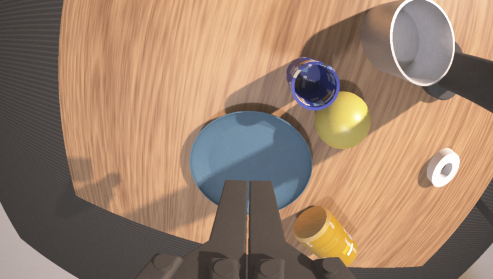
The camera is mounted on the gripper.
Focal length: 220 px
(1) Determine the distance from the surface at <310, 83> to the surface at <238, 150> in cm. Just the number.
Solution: 12.9
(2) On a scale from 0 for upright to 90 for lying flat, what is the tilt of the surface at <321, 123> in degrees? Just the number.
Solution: 24
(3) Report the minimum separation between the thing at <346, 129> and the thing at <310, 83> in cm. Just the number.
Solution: 0.7
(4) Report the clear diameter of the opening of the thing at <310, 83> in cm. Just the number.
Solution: 4.1
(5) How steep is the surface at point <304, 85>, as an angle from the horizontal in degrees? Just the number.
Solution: 0
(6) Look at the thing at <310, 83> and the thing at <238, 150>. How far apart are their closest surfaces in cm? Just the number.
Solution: 3.5
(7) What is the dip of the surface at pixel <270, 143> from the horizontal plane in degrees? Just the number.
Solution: 0
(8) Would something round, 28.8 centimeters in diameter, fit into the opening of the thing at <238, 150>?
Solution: no
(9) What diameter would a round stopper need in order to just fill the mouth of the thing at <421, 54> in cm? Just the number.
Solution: 8.7
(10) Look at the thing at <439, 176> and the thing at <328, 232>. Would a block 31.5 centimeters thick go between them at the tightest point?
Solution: no
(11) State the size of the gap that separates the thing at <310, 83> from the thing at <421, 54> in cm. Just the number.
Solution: 6.0
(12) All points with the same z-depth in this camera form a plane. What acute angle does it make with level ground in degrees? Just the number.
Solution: 26
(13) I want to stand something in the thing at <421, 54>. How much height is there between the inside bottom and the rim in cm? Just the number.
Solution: 6.6
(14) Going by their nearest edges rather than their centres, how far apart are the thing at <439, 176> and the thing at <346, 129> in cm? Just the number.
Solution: 17.9
